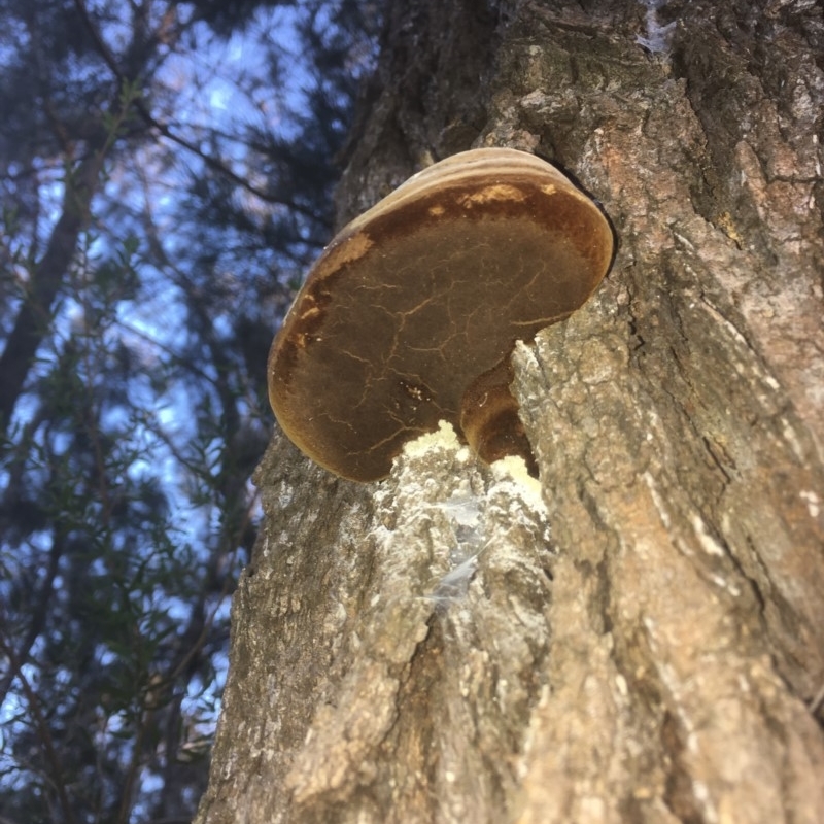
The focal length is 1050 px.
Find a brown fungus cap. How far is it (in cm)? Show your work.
Pixel: (433, 309)
Opposite edges: (297, 445), (565, 179)
Apparent span = √((565 − 297)² + (445 − 179)²) = 378 px
Physical span ≈ 15.5 cm
Depth = focal length × physical span / apparent span = 1050 × 15.5 / 378 = 43.1 cm
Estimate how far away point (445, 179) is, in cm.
39.6
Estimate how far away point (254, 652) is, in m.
0.483
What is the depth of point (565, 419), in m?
0.409
